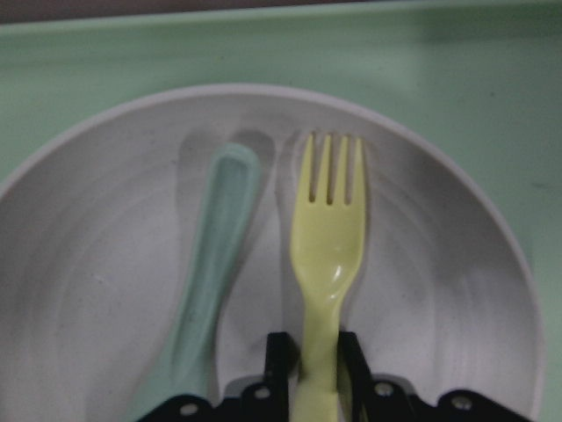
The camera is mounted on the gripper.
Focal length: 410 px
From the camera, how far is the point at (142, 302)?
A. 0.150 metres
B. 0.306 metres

A. 0.150 metres

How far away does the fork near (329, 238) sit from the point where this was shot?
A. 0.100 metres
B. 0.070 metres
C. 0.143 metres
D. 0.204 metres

C. 0.143 metres

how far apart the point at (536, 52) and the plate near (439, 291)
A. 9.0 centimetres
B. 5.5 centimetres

A. 9.0 centimetres

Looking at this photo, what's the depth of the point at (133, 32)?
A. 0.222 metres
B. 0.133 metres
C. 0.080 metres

B. 0.133 metres

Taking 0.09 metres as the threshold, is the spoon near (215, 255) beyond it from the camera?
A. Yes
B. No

A. Yes

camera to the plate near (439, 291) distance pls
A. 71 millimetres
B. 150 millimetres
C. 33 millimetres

B. 150 millimetres

